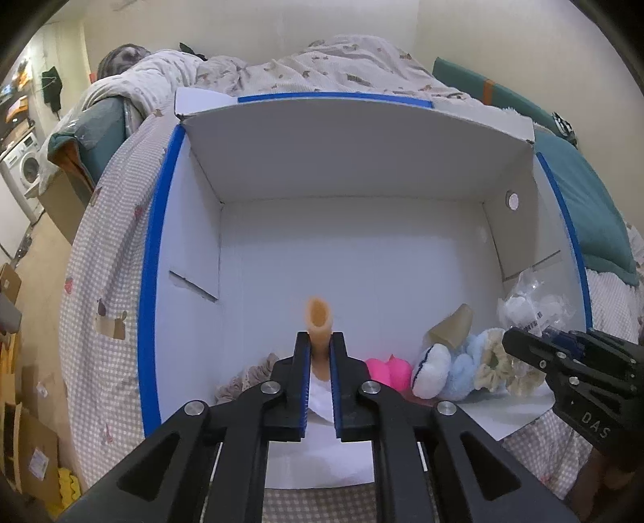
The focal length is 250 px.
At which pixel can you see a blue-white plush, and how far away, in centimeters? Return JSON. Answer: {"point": [442, 369], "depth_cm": 16}
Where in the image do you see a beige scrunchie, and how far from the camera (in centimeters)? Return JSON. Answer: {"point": [250, 376], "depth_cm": 19}
